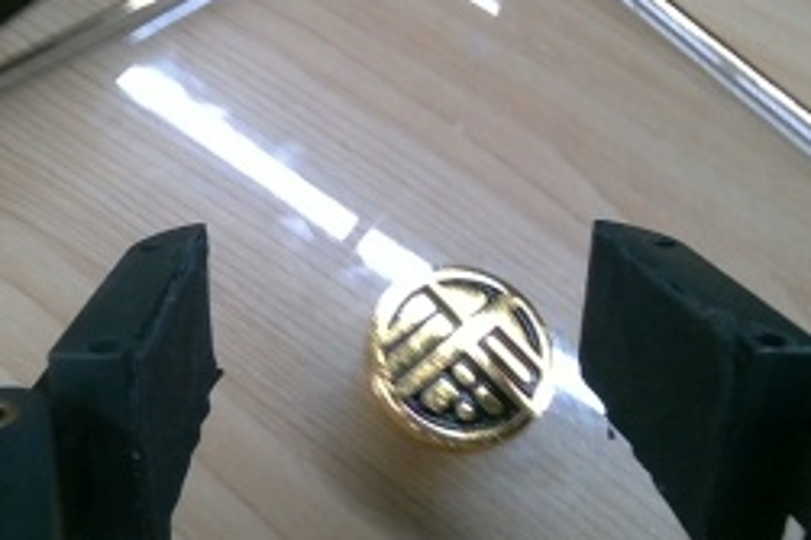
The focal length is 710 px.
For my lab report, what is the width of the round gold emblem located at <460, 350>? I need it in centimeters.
3.8 cm

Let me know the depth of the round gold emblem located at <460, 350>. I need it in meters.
0.148 m

